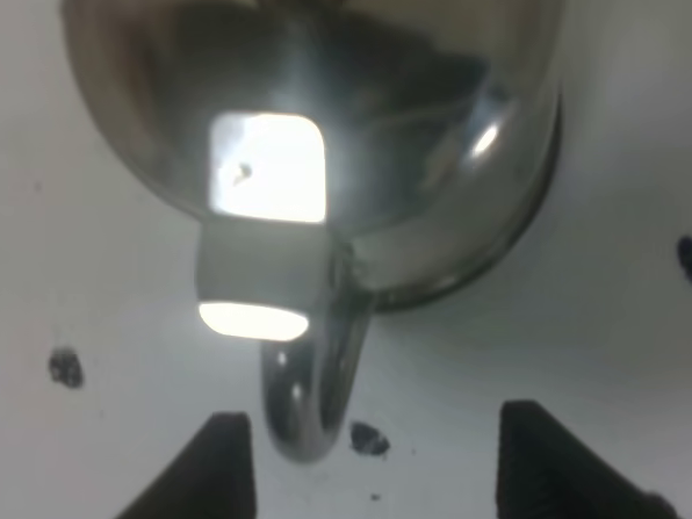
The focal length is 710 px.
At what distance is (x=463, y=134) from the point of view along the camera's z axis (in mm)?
102

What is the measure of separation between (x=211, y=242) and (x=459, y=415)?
0.10m

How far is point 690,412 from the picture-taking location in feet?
0.57

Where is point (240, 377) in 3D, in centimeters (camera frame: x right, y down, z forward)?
(-2.9, 3.2, 19.3)

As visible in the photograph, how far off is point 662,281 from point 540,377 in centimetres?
3.8

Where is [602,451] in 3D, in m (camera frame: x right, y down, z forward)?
(0.064, 0.048, 0.177)

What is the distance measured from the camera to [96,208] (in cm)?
20.3

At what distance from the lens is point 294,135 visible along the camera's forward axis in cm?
9.6

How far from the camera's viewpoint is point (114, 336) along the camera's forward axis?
7.86 inches

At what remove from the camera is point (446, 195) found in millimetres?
107

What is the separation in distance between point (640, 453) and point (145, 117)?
0.467 feet

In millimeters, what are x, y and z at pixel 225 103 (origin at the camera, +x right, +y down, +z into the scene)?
(-16, -21, 97)

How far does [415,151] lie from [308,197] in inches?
0.65

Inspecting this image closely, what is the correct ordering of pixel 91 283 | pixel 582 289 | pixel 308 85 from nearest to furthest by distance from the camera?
pixel 308 85 → pixel 582 289 → pixel 91 283

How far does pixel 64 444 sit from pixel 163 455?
29 mm

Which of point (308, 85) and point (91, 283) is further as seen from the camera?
point (91, 283)

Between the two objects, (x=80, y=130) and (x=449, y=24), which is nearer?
(x=449, y=24)

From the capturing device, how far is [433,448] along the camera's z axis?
0.18 m

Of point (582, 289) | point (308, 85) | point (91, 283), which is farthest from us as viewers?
point (91, 283)

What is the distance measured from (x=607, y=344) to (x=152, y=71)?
13.1cm

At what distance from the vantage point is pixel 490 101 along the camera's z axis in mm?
102

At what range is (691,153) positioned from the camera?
0.588 ft
